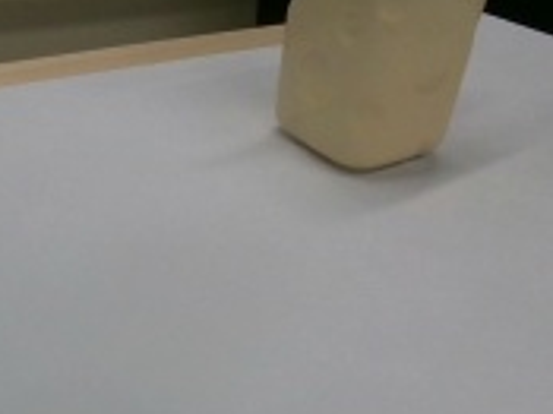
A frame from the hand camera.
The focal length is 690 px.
Comparing pixel <355, 162> with pixel <248, 342>, the object at greater depth is pixel <355, 162>.
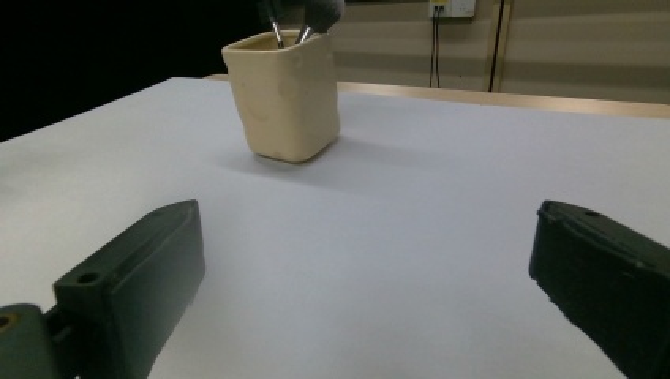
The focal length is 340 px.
Comparing pixel <473, 195> with pixel <599, 289>, the object at greater depth is pixel <473, 195>.
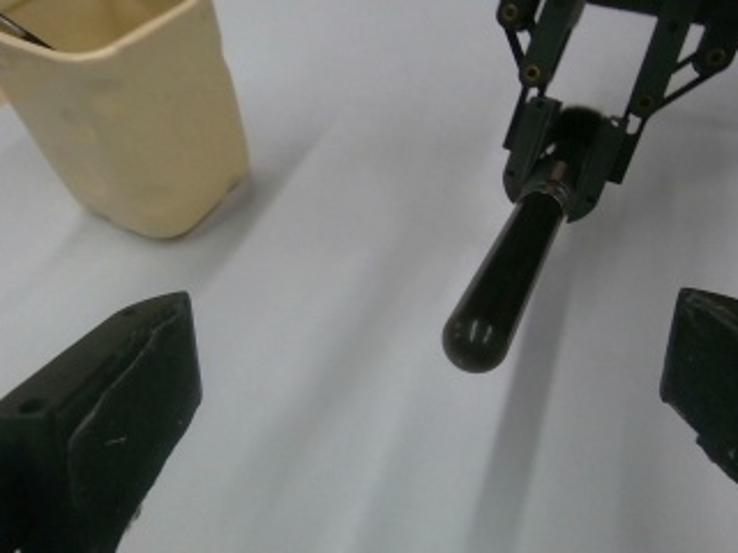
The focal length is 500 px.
Comparing pixel <651, 155> with pixel <273, 38>, the object at greater depth is pixel <273, 38>.
